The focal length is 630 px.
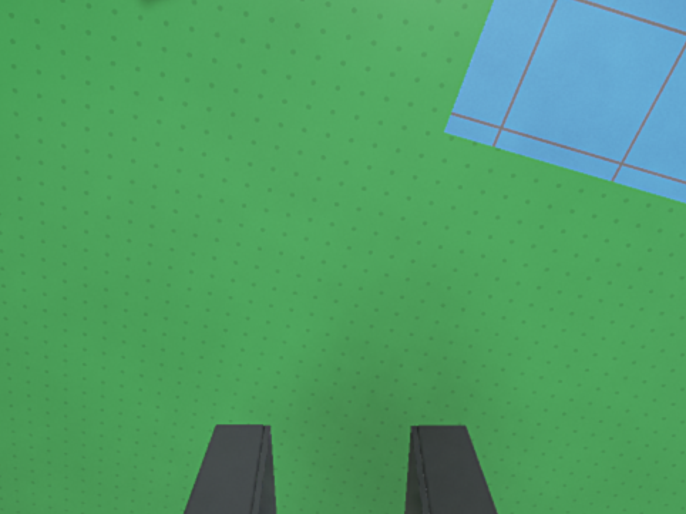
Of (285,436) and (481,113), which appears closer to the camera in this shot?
(481,113)

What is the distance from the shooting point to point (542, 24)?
257mm

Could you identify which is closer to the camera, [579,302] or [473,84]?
[473,84]

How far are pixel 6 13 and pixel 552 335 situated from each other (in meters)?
0.30

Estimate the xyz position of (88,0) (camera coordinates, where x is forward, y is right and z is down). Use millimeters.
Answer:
(260, -106, -107)

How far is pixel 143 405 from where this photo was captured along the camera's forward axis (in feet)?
1.21

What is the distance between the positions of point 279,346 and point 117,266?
9.5 centimetres

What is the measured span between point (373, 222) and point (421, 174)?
0.110 feet

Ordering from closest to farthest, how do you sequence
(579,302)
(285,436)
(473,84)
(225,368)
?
(473,84) → (579,302) → (225,368) → (285,436)

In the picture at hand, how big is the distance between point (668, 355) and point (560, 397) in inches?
2.38

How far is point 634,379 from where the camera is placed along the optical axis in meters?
0.34

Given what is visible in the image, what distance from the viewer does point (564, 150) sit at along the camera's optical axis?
28.3cm

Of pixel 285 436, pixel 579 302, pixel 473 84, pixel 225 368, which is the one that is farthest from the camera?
pixel 285 436

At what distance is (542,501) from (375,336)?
0.16 meters

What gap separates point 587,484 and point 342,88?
283mm

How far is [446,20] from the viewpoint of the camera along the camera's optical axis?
258 mm

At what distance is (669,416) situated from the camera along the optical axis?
0.36m

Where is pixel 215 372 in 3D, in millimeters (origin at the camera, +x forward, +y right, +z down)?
(355, -72, 65)

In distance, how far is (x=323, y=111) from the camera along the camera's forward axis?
0.28 m

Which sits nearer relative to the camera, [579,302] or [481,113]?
[481,113]

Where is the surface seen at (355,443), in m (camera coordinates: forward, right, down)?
(0.377, 0.007, 0.112)

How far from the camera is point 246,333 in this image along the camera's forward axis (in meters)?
0.34

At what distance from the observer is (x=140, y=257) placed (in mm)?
320
